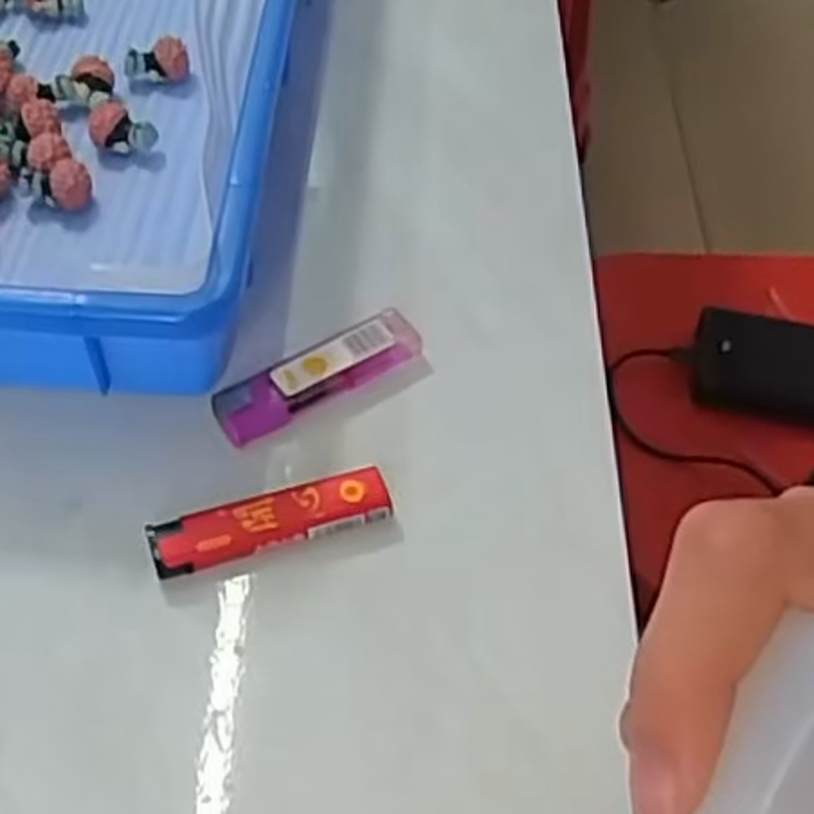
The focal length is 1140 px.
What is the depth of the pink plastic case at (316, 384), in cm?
41.0
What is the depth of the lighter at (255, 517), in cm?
37.2
